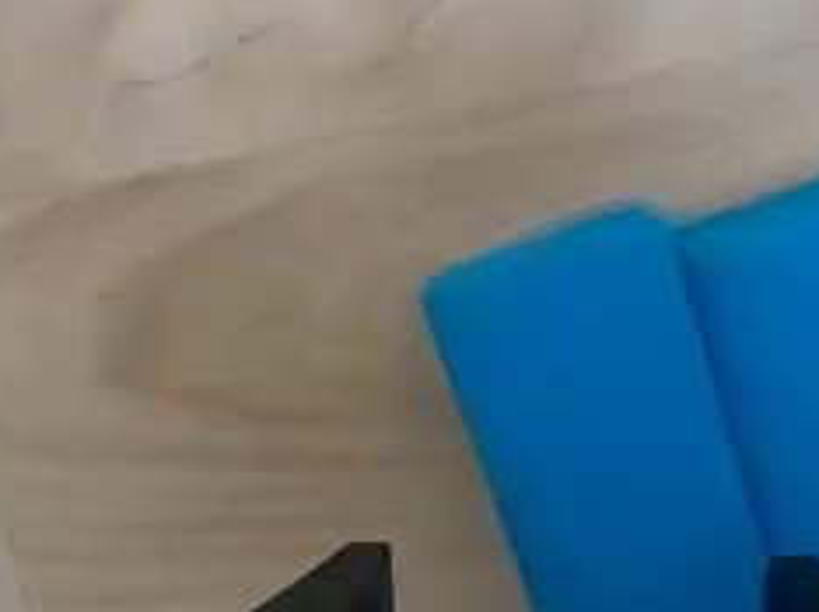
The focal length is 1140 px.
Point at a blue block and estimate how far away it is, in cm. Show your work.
Pixel: (568, 337)
Edges: (533, 600), (754, 532)
Span in pixels = √((754 - 533)² + (600 - 532)²) = 231 px
Physical span ≈ 2.3 cm
Depth = focal length × physical span / span in pixels = 1140 × 2.3 / 231 = 11.4 cm
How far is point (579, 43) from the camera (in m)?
0.111
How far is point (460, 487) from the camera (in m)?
0.123
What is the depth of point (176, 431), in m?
0.122
